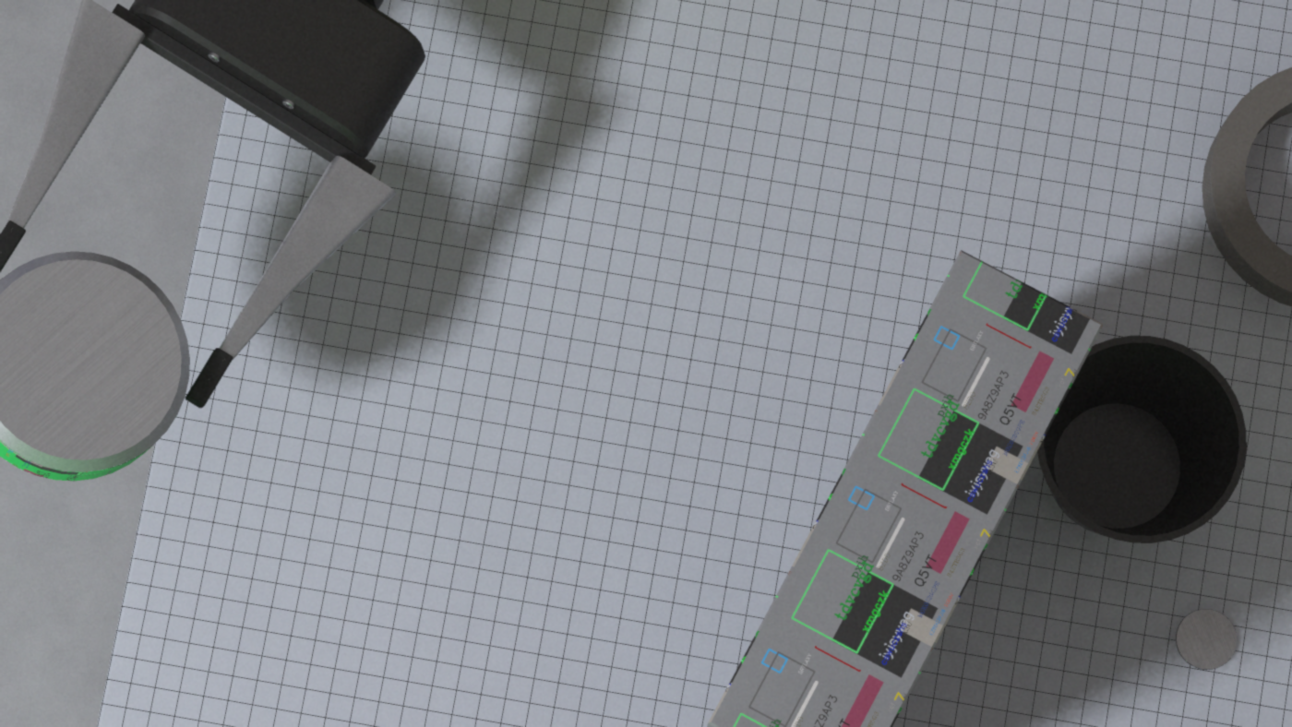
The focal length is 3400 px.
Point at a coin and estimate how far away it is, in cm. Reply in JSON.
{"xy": [1206, 639], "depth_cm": 142.5}
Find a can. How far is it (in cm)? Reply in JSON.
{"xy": [86, 365], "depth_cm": 128.7}
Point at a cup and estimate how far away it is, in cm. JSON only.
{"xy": [1144, 441], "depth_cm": 143.9}
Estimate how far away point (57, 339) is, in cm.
128.5
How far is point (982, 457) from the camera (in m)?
1.157
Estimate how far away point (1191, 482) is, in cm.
141.6
